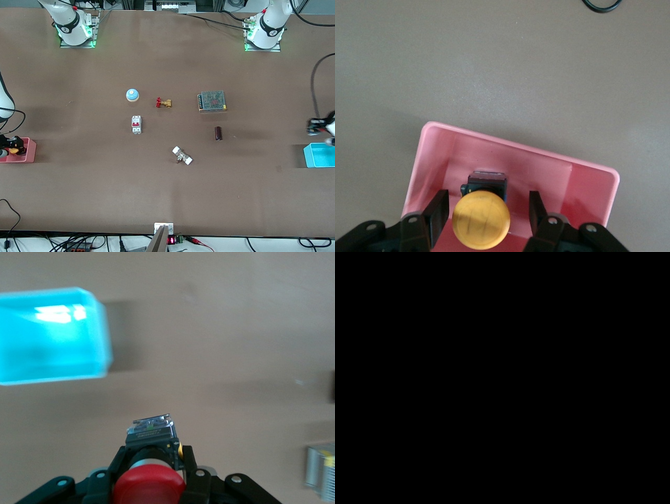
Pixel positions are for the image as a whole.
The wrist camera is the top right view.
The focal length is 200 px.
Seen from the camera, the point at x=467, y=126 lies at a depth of 8.3 inches.
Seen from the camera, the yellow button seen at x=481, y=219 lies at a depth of 5.1 inches.
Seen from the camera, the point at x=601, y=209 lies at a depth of 5.9 inches.
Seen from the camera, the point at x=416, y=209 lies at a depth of 6.2 inches.
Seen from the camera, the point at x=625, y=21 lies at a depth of 8.2 inches.
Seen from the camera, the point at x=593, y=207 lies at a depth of 6.4 inches.
